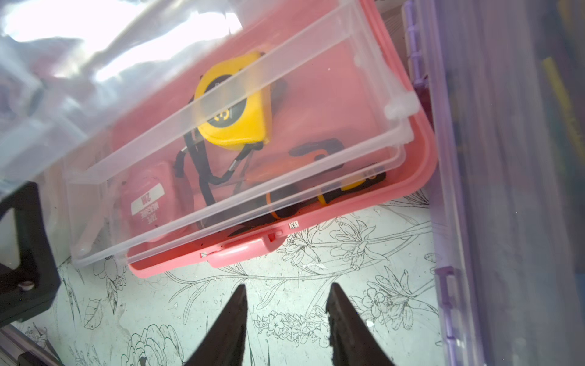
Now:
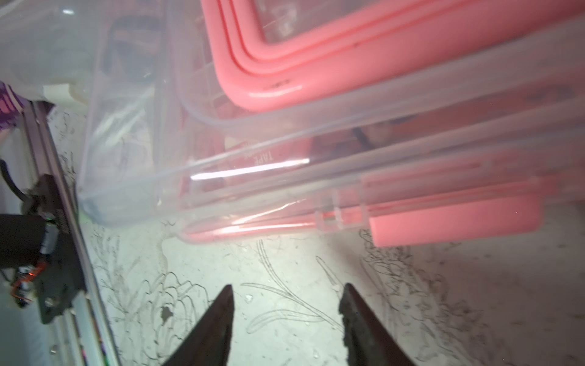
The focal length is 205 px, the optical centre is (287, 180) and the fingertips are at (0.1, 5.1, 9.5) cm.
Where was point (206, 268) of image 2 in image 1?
[148, 311]
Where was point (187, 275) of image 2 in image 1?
[141, 326]
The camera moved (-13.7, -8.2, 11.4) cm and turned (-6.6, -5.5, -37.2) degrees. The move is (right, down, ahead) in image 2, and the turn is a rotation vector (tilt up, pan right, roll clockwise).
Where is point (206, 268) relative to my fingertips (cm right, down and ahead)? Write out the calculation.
Same point in image 1: (148, 311)
Lens distortion: small
With the camera's turn undone = (148, 311) rotated by (6.6, 5.5, 37.2) degrees = (141, 183)
Shift in y = 183 − 268 = -85 px
Pixels from centre = 183 − 180 = 3 px
Depth = (focal length × move down − pixels from centre × move ahead) ÷ shift = (205 × (-8.2) − 3 × 11.4) ÷ (-85) = (-1681 − 34.2) ÷ (-85) = -1715.2 ÷ (-85) = 20.2 cm
Right of the camera ≈ -7.9 cm
Down from the camera ≈ 8.0 cm
Offset = (right, down, depth) − fingertips = (-7.9, 8.0, 20.2) − (0.1, 5.1, 9.5) = (-8.0, 2.9, 10.7) cm
Between the fingers? no
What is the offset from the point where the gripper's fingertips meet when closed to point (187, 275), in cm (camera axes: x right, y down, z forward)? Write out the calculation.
Same point in image 1: (141, 326)
Lens distortion: small
With the camera's turn undone = (141, 326) rotated by (6.6, 5.5, 37.2) degrees = (129, 190)
Shift in y = 190 − 275 = -85 px
Pixels from centre = 190 − 180 = 10 px
Depth = (focal length × move down − pixels from centre × move ahead) ÷ shift = (205 × (-8.2) − 10 × 11.4) ÷ (-85) = (-1681 − 114) ÷ (-85) = -1795 ÷ (-85) = 21.1 cm
Right of the camera ≈ -10.3 cm
Down from the camera ≈ 9.1 cm
Offset = (right, down, depth) − fingertips = (-10.3, 9.1, 21.1) − (0.1, 5.1, 9.5) = (-10.4, 4.0, 11.6) cm
Between the fingers? no
